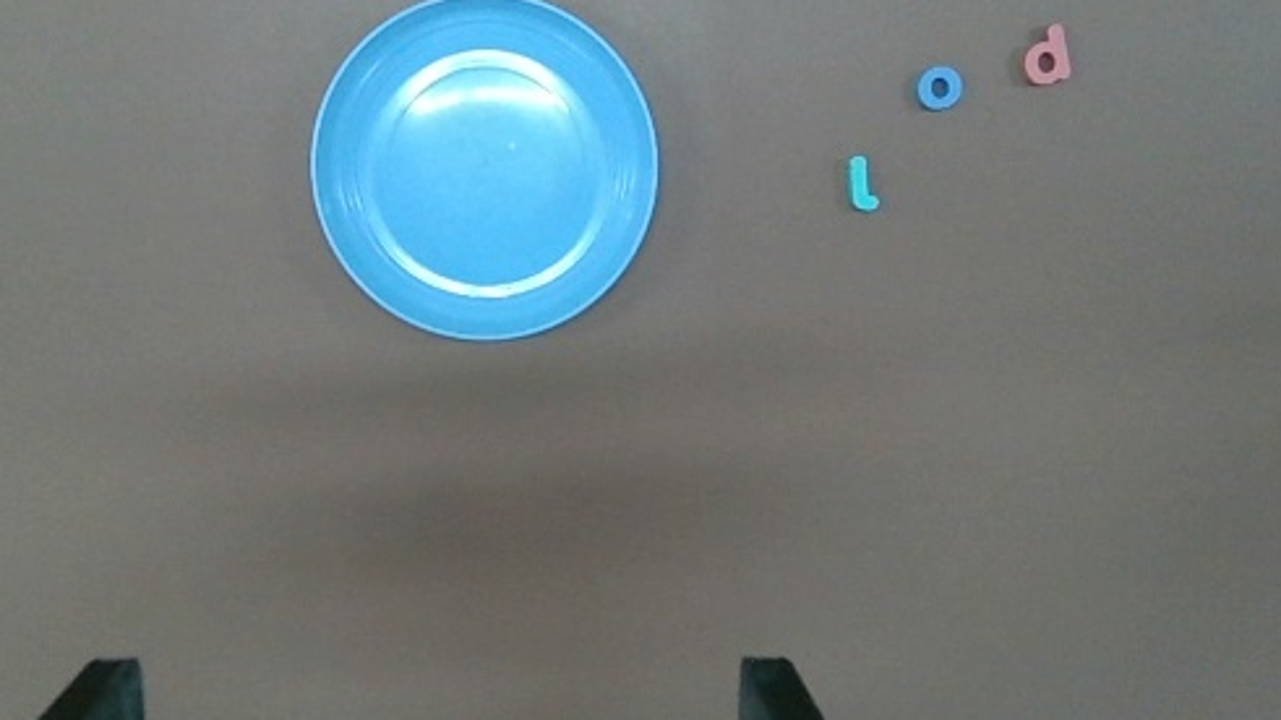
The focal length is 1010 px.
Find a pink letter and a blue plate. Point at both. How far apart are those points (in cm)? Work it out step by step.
Pink letter: pixel (1050, 58), depth ≈ 58.4 cm
Blue plate: pixel (486, 142), depth ≈ 59.3 cm
Offset in the image plane ≈ 33.1 cm
Depth offset = 59.3 - 58.4 = 0.9 cm
Straight-line distance = √(offset in the image plane² + depth offset²) = √(33.1² + 0.9²) = 33.1 cm
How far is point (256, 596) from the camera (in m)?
0.640
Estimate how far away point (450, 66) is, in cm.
58.6
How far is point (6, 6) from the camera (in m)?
0.589
